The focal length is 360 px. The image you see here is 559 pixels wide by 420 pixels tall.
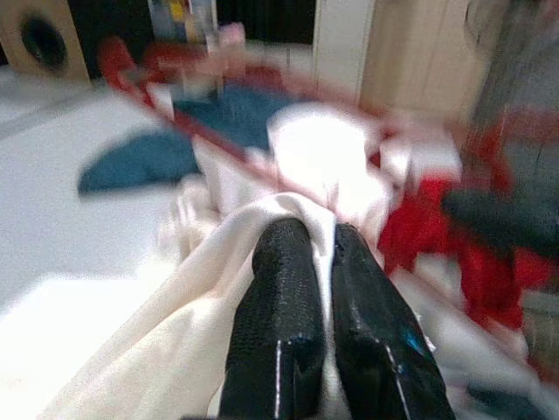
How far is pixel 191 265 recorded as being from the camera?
115 millimetres

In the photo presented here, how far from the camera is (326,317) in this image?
0.217 feet

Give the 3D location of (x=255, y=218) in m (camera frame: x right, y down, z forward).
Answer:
(-0.007, 0.002, 0.096)

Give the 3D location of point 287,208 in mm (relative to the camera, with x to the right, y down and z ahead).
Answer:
(2, -1, 92)

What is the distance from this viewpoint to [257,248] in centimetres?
8.1

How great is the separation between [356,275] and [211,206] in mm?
283

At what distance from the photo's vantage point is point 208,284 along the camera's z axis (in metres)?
0.111

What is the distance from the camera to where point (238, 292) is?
95 millimetres

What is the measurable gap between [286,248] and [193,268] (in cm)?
5.2

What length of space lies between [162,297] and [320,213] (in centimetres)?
6.9

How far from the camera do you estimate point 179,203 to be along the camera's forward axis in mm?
372

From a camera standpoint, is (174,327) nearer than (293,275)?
No

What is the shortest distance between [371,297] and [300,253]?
0.017 metres

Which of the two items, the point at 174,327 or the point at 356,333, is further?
the point at 174,327

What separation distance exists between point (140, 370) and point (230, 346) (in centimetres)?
6.9

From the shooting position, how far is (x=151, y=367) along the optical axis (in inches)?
4.37

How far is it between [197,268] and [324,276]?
54 millimetres

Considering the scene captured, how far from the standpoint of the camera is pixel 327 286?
70 mm

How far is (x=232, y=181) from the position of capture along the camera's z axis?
1.034ft

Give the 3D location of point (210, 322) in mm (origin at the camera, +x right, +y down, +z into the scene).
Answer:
(-20, 31, 99)
